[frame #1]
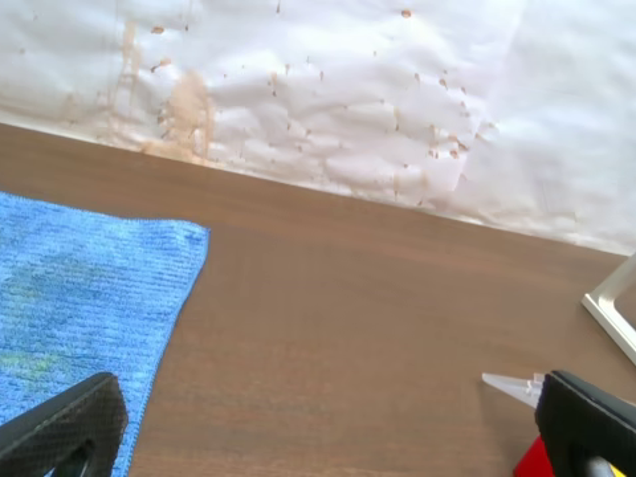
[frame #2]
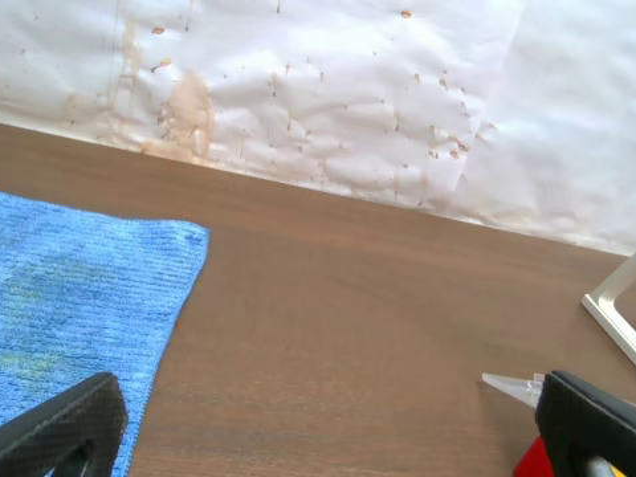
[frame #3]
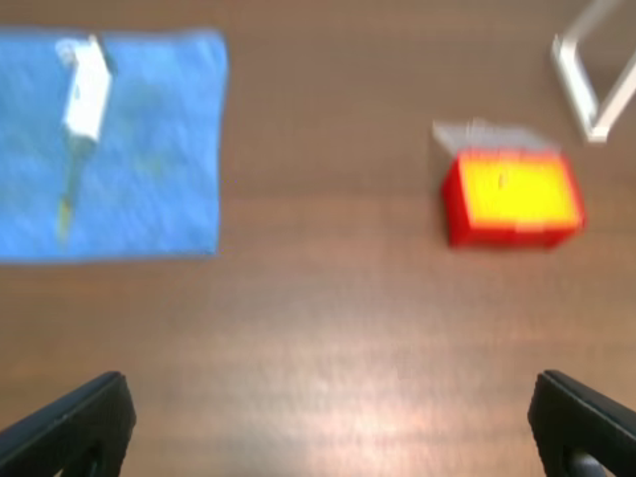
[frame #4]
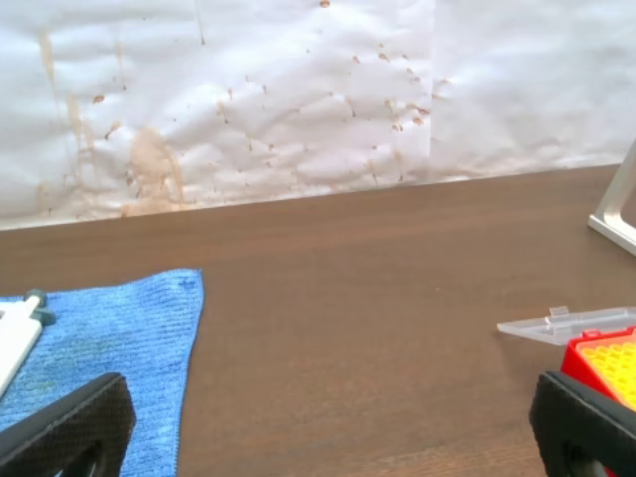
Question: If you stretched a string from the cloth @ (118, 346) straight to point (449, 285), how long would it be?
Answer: 30.2 cm

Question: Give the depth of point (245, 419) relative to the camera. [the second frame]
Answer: 27.4 cm

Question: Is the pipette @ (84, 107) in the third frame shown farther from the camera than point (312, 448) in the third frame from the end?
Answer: yes

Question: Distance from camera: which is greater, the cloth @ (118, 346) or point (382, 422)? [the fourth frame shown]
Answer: the cloth @ (118, 346)

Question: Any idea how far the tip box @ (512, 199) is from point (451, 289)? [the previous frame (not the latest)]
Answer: 10.9 cm

